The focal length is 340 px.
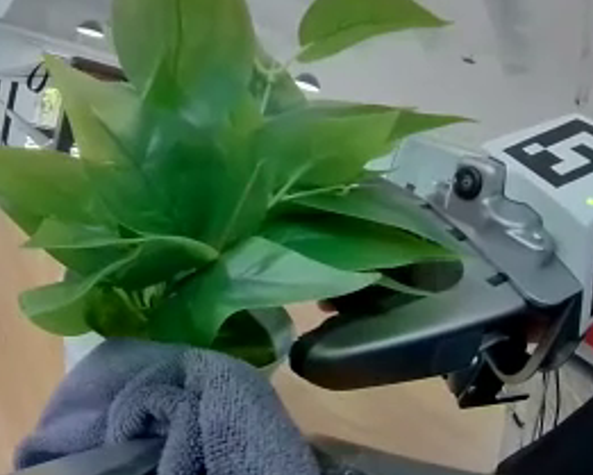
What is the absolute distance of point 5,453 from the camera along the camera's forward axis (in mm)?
117

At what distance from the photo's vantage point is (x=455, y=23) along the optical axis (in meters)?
4.355

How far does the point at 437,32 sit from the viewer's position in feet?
16.542

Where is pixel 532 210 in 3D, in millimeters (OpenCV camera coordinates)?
(119, -15, 162)

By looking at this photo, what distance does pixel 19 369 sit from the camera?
170 millimetres

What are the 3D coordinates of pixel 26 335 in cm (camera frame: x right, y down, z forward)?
(-20.1, 7.2, 20.0)

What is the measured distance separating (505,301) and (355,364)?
0.231 feet

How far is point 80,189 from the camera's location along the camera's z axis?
120 millimetres

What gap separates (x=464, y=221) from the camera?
18.1 cm

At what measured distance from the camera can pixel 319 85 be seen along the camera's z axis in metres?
5.968

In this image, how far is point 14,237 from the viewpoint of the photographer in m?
0.314
